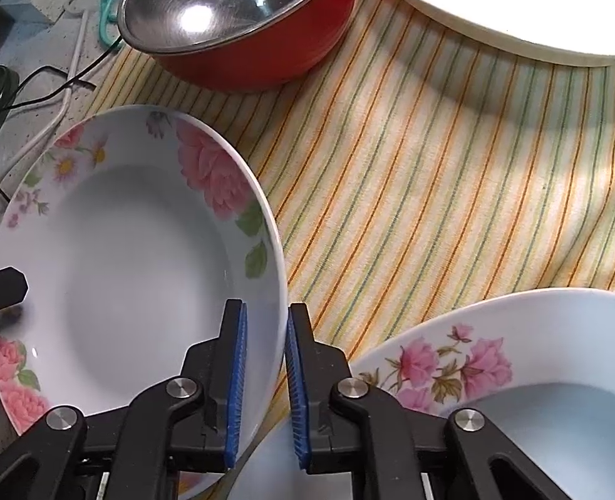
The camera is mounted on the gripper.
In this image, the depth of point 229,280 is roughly 145 mm.
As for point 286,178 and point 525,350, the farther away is point 286,178.
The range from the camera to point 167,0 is 157 mm.
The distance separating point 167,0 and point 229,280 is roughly 144 mm.
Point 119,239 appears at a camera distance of 170 mm.
